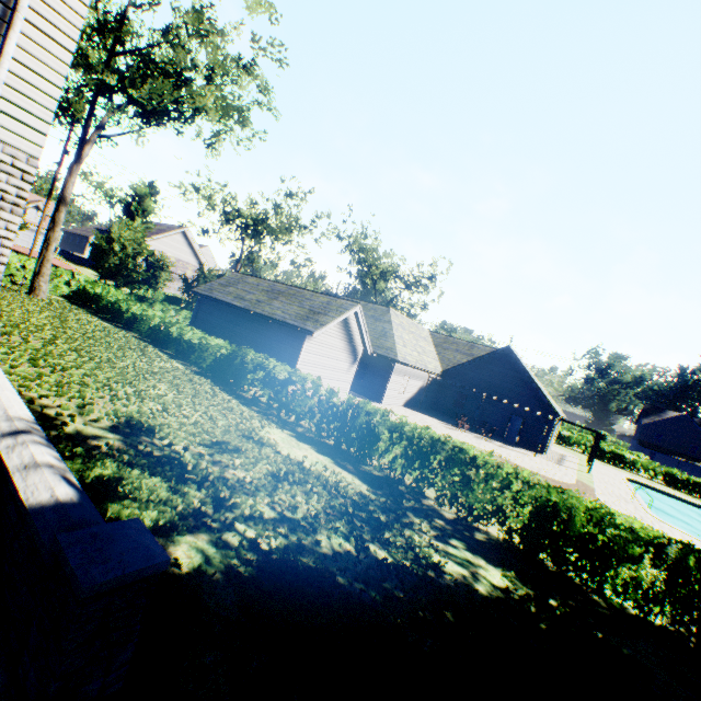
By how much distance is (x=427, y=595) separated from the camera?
5195 mm

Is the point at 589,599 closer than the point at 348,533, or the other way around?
the point at 348,533

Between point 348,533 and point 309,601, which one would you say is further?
point 348,533

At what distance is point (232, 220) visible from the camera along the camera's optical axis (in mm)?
34031

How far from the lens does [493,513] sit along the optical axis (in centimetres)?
864

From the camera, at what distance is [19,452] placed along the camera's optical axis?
9.27 ft

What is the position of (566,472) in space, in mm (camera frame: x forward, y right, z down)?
(23406, 14446, 8156)

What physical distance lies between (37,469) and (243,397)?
11250mm

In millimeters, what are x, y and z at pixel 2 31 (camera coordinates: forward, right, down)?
(4270, -4236, -3889)

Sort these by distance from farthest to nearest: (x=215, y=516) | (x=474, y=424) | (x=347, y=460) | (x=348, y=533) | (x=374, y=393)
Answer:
(x=474, y=424)
(x=374, y=393)
(x=347, y=460)
(x=348, y=533)
(x=215, y=516)

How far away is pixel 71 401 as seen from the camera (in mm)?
5949

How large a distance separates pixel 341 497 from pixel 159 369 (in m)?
8.38

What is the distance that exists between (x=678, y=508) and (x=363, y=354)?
31.7 metres

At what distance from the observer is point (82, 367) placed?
25.1ft

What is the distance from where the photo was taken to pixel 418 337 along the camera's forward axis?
34688mm

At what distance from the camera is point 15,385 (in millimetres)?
5844

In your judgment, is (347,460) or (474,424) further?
(474,424)

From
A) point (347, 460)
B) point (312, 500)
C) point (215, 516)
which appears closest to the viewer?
point (215, 516)

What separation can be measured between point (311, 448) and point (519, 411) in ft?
80.9

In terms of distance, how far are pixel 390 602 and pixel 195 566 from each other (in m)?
2.57

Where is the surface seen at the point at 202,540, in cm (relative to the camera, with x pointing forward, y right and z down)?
(392, -166, 213)

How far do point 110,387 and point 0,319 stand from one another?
16.5 ft

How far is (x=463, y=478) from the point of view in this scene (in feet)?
30.0
